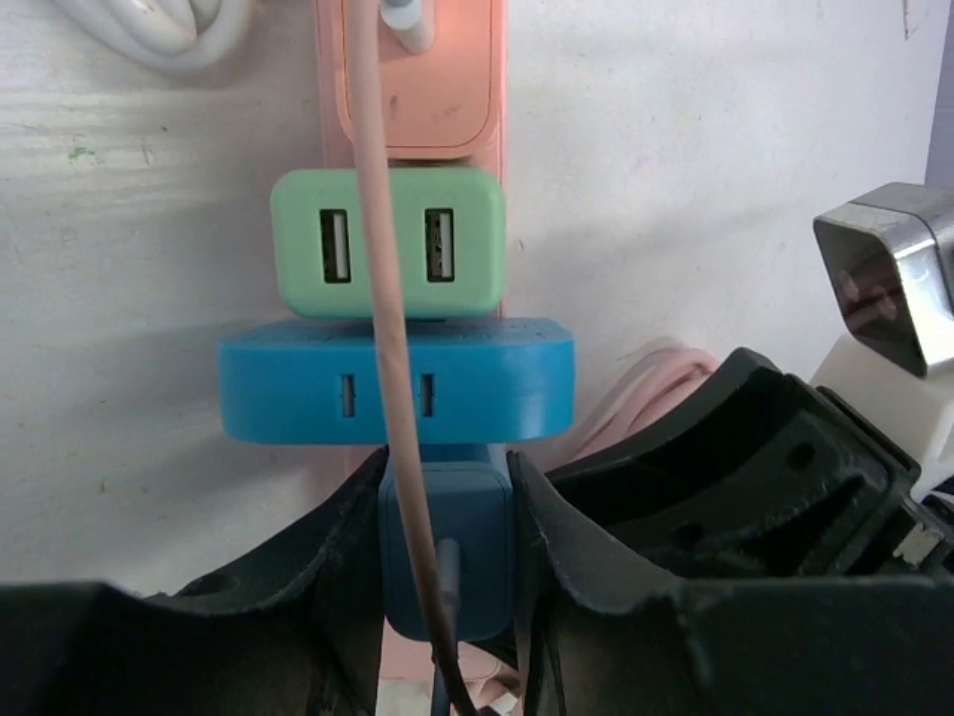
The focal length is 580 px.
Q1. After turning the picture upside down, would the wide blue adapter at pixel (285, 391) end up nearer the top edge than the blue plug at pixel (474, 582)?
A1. no

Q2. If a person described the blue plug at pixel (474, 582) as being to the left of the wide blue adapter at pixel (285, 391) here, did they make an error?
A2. yes

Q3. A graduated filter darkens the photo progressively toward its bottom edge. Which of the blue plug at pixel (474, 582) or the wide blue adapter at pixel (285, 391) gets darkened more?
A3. the blue plug

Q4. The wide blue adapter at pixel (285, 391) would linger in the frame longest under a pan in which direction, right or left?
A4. left

